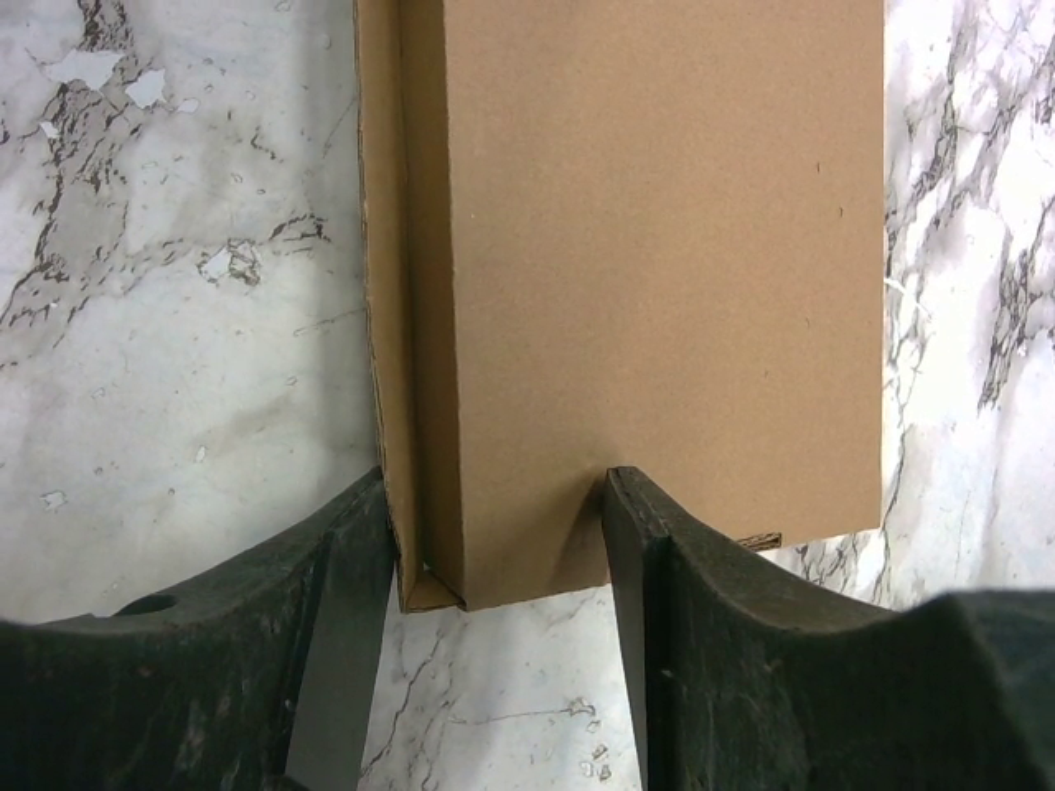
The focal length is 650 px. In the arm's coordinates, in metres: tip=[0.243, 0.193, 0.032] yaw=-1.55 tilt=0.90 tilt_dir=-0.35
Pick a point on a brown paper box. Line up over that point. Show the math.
Brown paper box: pixel (623, 193)
Going straight down, the gripper lands at: (501, 478)
Offset right in the picture ≈ 0.026 m
Offset up in the picture ≈ 0.064 m
Picture right, in the arm's axes = (cos(yaw), sin(yaw)) = (cos(-1.55), sin(-1.55)) = (0.021, -1.000)
Picture up, in the arm's axes = (-sin(yaw), cos(yaw)) = (1.000, 0.021)
Move = offset right × picture right + offset up × picture up = 0.026 × (0.021, -1.000) + 0.064 × (1.000, 0.021) = (0.065, -0.025) m
Goal = tip + move = (0.243, 0.193) + (0.065, -0.025) = (0.308, 0.168) m
Distance to move = √(0.065² + (-0.025)²) = 0.070 m
Lined up before the move (within 0.02 m)? 0.070 ≥ 0.02, so no
